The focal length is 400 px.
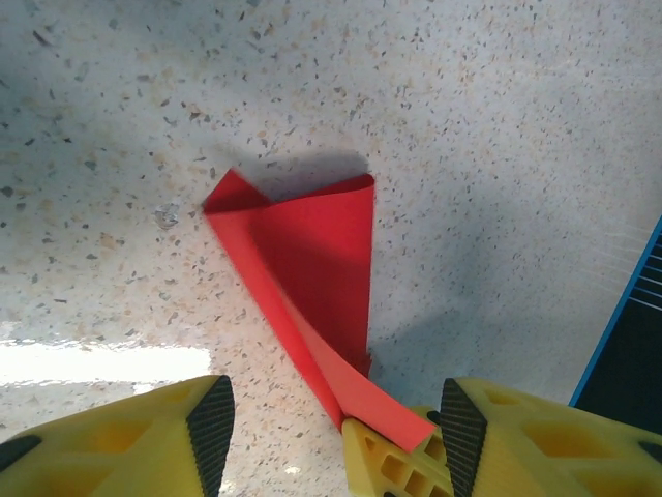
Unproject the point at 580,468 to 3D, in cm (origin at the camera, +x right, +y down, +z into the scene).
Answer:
(3.5, 3.1, 5.6)

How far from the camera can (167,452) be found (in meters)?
0.061

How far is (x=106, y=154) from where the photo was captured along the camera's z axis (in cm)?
11.1

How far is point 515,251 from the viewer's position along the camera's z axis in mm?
297

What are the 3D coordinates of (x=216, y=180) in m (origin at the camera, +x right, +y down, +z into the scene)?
(-0.038, -0.022, 0.134)

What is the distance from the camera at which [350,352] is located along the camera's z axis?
0.666ft

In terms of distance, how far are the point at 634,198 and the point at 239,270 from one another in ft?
1.594

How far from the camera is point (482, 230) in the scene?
0.256 m

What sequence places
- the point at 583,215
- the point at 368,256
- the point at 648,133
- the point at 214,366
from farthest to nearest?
the point at 648,133, the point at 583,215, the point at 368,256, the point at 214,366

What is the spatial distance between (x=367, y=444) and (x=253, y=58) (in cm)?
17.4

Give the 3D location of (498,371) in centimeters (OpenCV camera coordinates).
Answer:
(14.9, 11.0, 35.7)

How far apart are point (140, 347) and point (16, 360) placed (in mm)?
34

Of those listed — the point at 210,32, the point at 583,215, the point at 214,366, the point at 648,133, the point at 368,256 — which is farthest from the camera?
the point at 648,133

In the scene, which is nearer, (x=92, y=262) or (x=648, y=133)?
(x=92, y=262)

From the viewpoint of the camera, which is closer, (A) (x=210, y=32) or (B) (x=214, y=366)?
(A) (x=210, y=32)

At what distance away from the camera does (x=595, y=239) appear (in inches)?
16.12

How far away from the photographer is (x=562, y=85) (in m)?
0.258

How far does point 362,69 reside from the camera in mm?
156

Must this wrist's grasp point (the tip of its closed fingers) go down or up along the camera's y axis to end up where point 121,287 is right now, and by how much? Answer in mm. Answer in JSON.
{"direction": "up", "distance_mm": 22}

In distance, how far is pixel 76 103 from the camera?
0.103 meters

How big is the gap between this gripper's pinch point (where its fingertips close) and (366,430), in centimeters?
11.5

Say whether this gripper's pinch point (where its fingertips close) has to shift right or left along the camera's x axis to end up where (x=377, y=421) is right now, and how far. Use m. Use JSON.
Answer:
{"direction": "right", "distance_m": 0.019}

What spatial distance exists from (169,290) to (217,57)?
76mm

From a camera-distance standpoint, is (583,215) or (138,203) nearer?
(138,203)

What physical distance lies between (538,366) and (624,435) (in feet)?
1.376

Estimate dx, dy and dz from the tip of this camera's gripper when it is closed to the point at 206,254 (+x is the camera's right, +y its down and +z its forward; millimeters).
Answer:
(-45, -32, 47)

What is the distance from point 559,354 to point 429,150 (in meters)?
0.387
